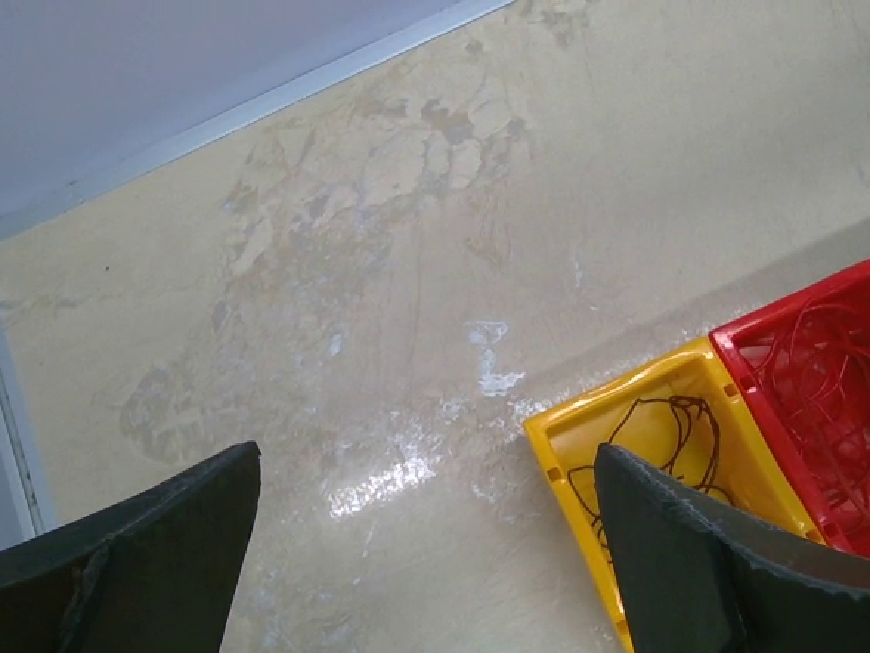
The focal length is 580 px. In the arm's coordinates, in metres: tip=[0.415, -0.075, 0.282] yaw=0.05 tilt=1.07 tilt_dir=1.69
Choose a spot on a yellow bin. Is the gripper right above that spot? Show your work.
Yellow bin: at (770, 501)
Where the gripper would land: (485, 476)
Error right in the image ~ 0.165 m
Error up in the image ~ -0.015 m
Image right, in the arm's axes = (cos(yaw), sin(yaw)) = (cos(0.05), sin(0.05)) = (0.999, 0.050)
Image up, in the arm's axes = (-sin(yaw), cos(yaw)) = (-0.050, 0.999)
Move = error right * image right + error up * image up = 0.165 * (0.999, 0.050) + (-0.015) * (-0.050, 0.999) = (0.166, -0.007) m
Target = tip + move = (0.415, -0.075) + (0.166, -0.007) = (0.581, -0.082) m
Distance to move = sqrt(0.166**2 + (-0.007)**2) = 0.166 m
Lined up (within 0.02 m)? 0.166 >= 0.02, so no
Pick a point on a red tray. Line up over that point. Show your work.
Red tray: at (823, 362)
Where the gripper would land: (485, 476)
Error right in the image ~ 0.235 m
Error up in the image ~ 0.076 m
Image right, in the arm's axes = (cos(yaw), sin(yaw)) = (cos(0.05), sin(0.05)) = (0.999, 0.050)
Image up, in the arm's axes = (-sin(yaw), cos(yaw)) = (-0.050, 0.999)
Move = error right * image right + error up * image up = 0.235 * (0.999, 0.050) + 0.076 * (-0.050, 0.999) = (0.231, 0.088) m
Target = tip + move = (0.415, -0.075) + (0.231, 0.088) = (0.646, 0.013) m
Distance to move = sqrt(0.231**2 + 0.088**2) = 0.247 m
Lined up to begin with (within 0.02 m)? 0.247 >= 0.02, so no
